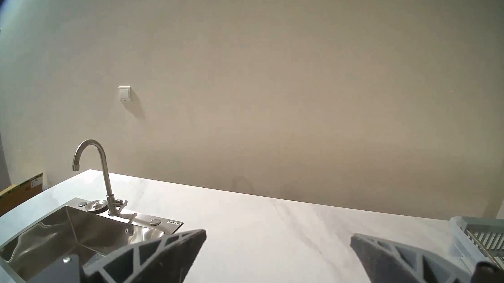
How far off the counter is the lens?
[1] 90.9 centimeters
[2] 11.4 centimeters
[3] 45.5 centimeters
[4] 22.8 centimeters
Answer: [3]
